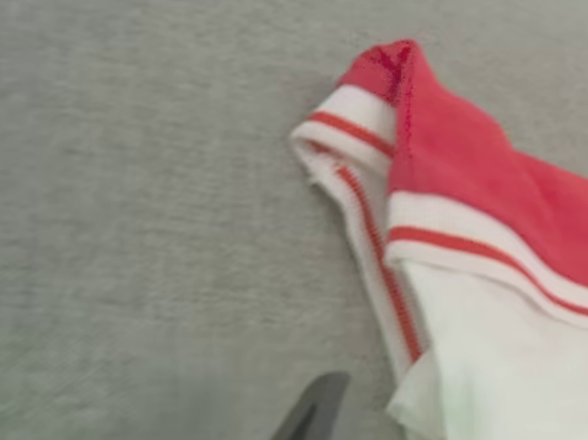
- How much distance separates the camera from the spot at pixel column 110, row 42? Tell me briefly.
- The distance from the camera to the spot at pixel column 110, row 42 is 17.5 centimetres.
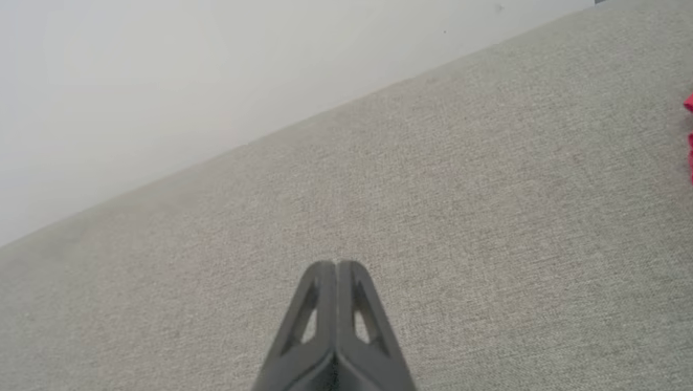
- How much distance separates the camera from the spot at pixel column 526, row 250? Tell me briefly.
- The distance from the camera to the spot at pixel column 526, row 250 is 23.9 centimetres.
